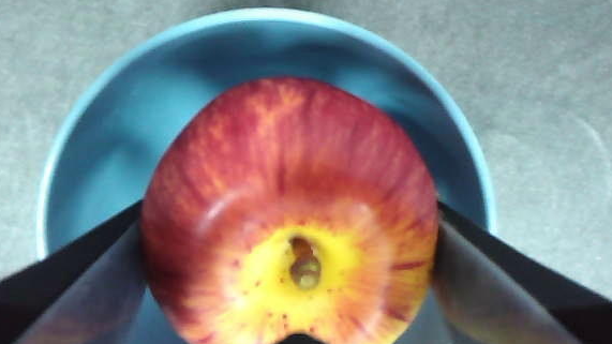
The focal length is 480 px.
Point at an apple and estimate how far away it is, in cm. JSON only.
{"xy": [289, 207], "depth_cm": 9.2}
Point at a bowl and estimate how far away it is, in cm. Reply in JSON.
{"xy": [118, 130], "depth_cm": 14.9}
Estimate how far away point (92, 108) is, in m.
0.135
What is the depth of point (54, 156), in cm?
13.1
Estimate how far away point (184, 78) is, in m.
0.153
